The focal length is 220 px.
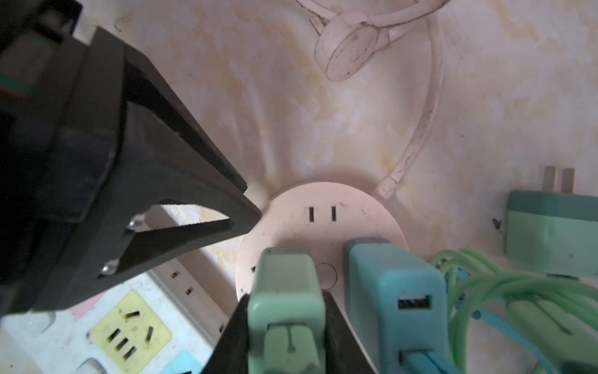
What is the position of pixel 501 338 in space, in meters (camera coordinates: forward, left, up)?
(0.168, -0.140, -0.097)

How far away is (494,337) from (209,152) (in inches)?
8.65

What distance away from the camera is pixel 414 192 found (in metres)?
0.162

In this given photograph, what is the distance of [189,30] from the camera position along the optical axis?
0.149 metres

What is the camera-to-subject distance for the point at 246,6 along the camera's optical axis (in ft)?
0.496

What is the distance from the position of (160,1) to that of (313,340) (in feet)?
0.683

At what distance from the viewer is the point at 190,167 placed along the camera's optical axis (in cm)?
6.7

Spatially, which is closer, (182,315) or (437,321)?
(437,321)

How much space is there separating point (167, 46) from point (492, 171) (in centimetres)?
24.4

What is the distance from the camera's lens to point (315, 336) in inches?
2.89

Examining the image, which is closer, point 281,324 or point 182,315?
point 281,324

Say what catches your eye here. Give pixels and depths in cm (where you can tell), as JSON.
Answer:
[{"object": "green plug", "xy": [287, 281], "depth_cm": 8.1}, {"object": "blue charger", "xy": [390, 291], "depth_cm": 8.5}, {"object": "round pink socket", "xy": [321, 212], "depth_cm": 12.8}, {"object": "spare green charger", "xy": [557, 236]}]

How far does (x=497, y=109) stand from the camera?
0.545 ft

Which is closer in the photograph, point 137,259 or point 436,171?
point 137,259

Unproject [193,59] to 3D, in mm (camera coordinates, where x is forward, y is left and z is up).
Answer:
(149, 74, 83)

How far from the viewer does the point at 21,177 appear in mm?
37

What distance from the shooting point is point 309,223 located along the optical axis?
0.420 ft

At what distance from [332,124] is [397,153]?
5.0cm
